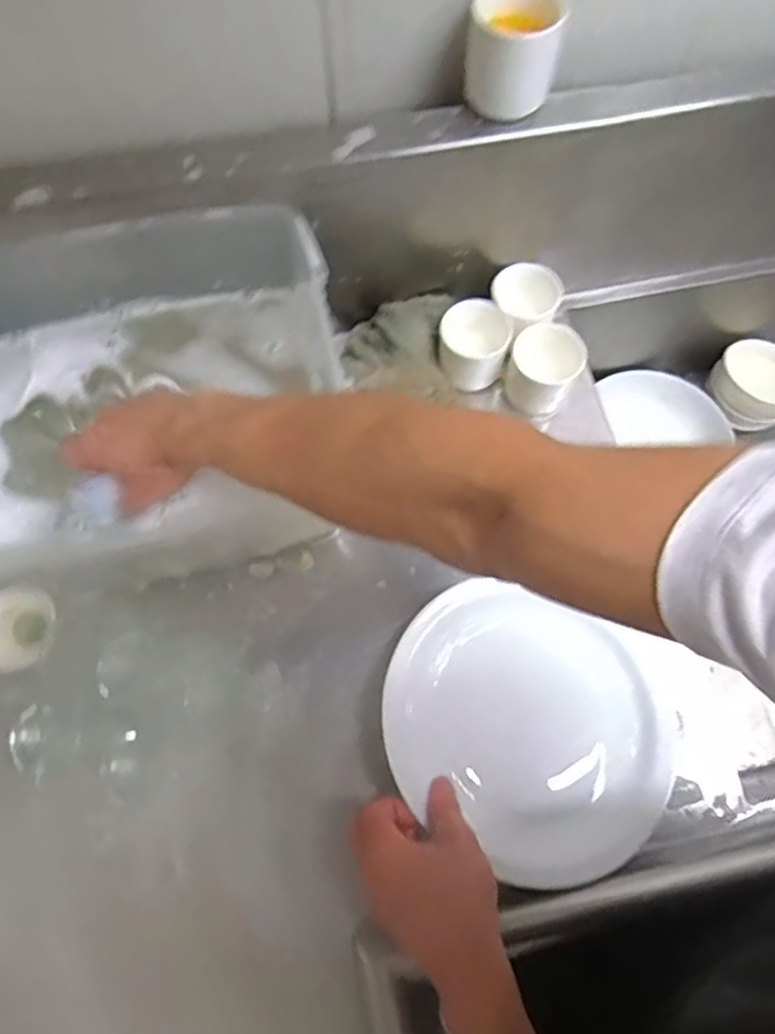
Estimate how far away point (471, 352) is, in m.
0.627
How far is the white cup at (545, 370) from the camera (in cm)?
64.8
